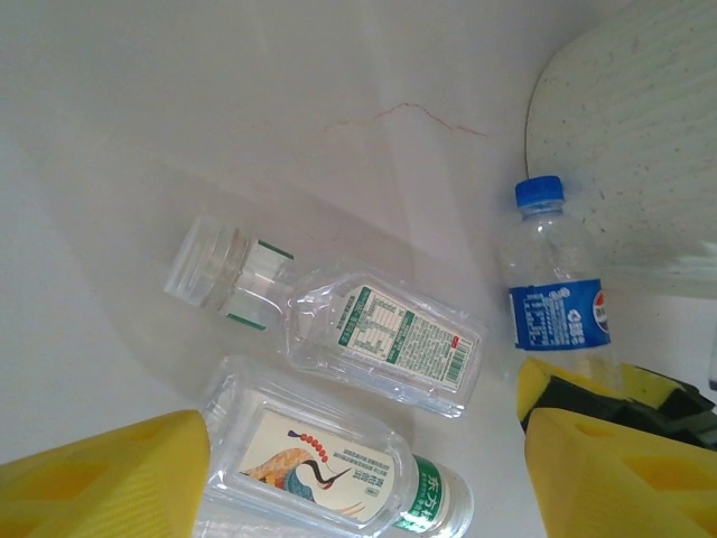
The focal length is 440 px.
Query: What does the white label at (342, 475) measure across?
A. 2.9 cm
B. 1.6 cm
C. 5.0 cm
Result: A.
Query: Report the point-to-point distance between the blue-capped Pepsi bottle at (549, 257) and the white label at (342, 475).
A. 39.8 cm
B. 9.0 cm
C. 19.0 cm
Result: C.
Query: How far off is the blue-capped Pepsi bottle from whoever took this picture?
A. 28.8 cm
B. 17.7 cm
Result: A.
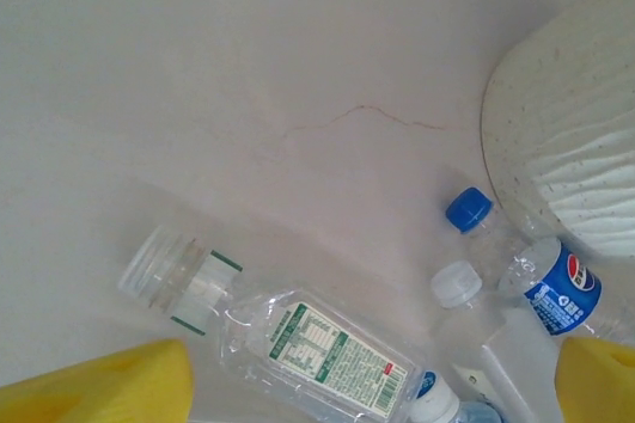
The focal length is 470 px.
Query: What does the green-and-white label at (310, 344) measure across?
A. 4.4 cm
B. 2.7 cm
Result: B.
Query: Report the point-to-point distance between the white-capped bottle at (284, 337) and the blue-capped Pepsi-labelled bottle at (573, 302).
A. 19.7 cm
B. 9.9 cm
Result: A.
Query: How far off is the white-capped bottle at (284, 337) from whoever took this picture?
A. 9.2 cm
B. 22.8 cm
C. 14.5 cm
Result: B.
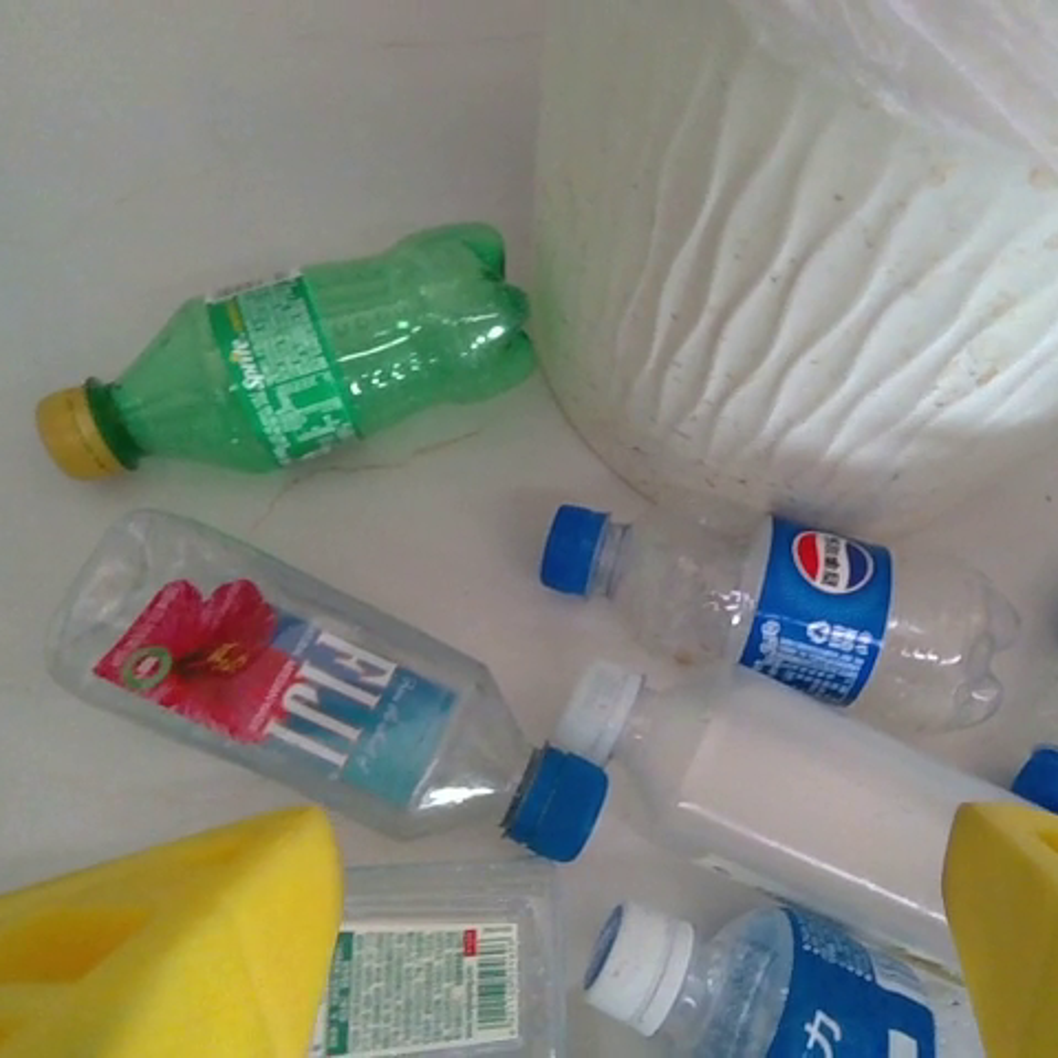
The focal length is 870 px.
Query: What does the green bottle at (261, 375) measure across?
A. 5.8 cm
B. 3.8 cm
Result: A.
Query: Report the point-to-point distance between the yellow cap at (69, 430) and the green bottle at (261, 375).
A. 29.6 cm
B. 10.8 cm
C. 17.8 cm
D. 6.5 cm
Result: D.
Query: How far off is the green bottle at (261, 375) from whoever took this picture?
A. 50.6 cm
B. 27.1 cm
C. 94.5 cm
Result: B.
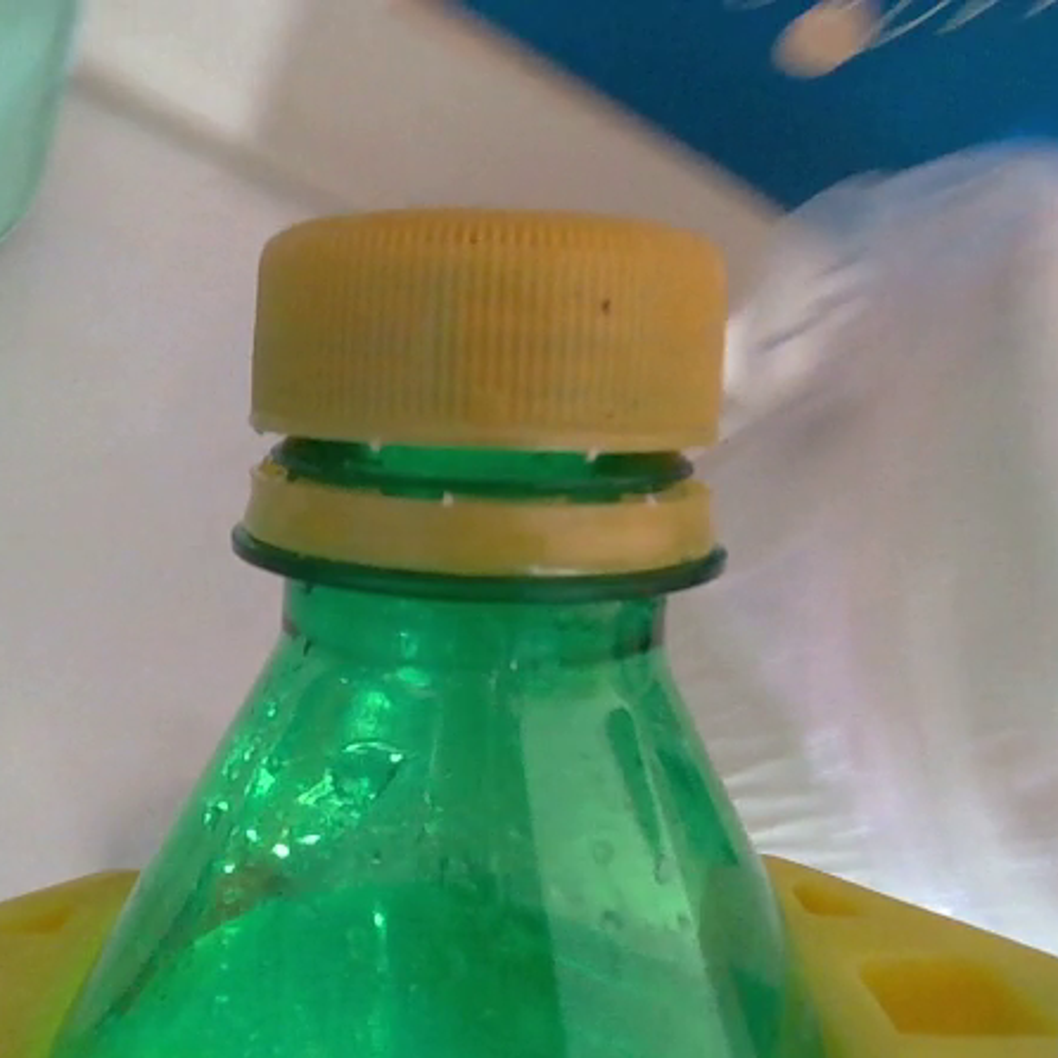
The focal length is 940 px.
Query: What does the yellow cap at (413, 326) measure across, in cm?
Result: 1.6 cm
Query: Report the point-to-point distance between the yellow cap at (413, 326) and the green bottle at (456, 900).
A. 1.2 cm
B. 3.8 cm
C. 2.1 cm
Result: B.
Query: How far off is the yellow cap at (413, 326) from whoever took this picture?
A. 3.3 cm
B. 6.5 cm
Result: B.
